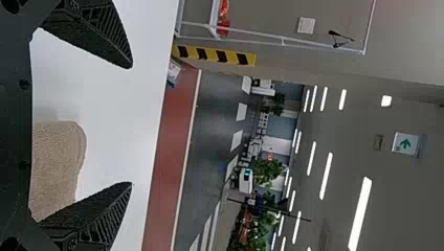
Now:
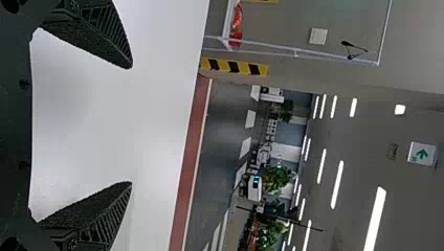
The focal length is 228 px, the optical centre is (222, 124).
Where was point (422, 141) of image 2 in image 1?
[407, 132]
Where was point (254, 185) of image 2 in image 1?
[246, 178]
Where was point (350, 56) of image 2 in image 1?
[336, 45]
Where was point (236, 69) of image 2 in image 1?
[224, 59]
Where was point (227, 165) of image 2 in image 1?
[218, 158]
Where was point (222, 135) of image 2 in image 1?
[212, 127]
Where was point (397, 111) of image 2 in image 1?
[383, 102]
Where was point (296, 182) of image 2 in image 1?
[287, 174]
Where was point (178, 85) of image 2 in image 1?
[149, 57]
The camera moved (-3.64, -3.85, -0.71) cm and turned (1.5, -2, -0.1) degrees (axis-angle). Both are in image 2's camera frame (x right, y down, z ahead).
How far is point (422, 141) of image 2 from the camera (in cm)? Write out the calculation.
In image 1: (407, 132)
Lens distortion: small
Without the rotation = (407, 132) rotated by (-1.5, 2, 0.1) degrees = (421, 139)
Disparity in y = 139 - 141 = -2 px, too small to triangulate
Depth: about 275.5 cm
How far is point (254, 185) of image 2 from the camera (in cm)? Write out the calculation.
In image 1: (246, 178)
Lens distortion: small
Without the rotation = (246, 178) rotated by (-1.5, 2, 0.1) degrees = (254, 185)
Disparity in x = 254 - 254 = 0 px, too small to triangulate
Depth: about 731.6 cm
